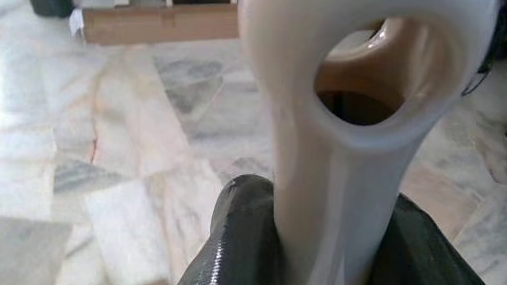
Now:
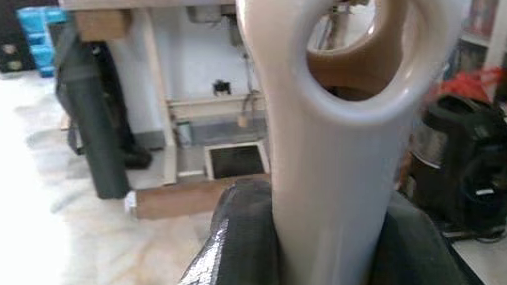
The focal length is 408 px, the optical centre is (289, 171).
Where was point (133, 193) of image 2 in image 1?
[79, 13]
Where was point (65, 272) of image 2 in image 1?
[10, 95]
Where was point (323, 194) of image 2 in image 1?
moved
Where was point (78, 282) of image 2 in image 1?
[26, 106]
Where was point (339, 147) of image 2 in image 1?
moved
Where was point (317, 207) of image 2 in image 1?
moved
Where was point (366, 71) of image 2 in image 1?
on the gripper
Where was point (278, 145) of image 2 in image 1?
moved
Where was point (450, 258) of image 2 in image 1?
on the gripper
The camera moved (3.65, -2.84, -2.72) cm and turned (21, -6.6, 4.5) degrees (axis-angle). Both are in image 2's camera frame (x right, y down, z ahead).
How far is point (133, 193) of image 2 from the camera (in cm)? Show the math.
In image 1: (79, 13)
Lens distortion: small
Corrected for the turn = (79, 13) rotated by (-21, 6.6, -4.5) degrees = (141, 186)
Parallax in x = 141 - 133 = 8 px, too small to triangulate
Depth ≈ 137.5 cm
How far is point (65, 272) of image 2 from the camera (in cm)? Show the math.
In image 1: (10, 95)
Lens distortion: small
Corrected for the turn = (10, 95) rotated by (-21, 6.6, -4.5) degrees = (73, 266)
Parallax in x = 73 - 65 = 8 px, too small to triangulate
Depth ≈ 117.6 cm
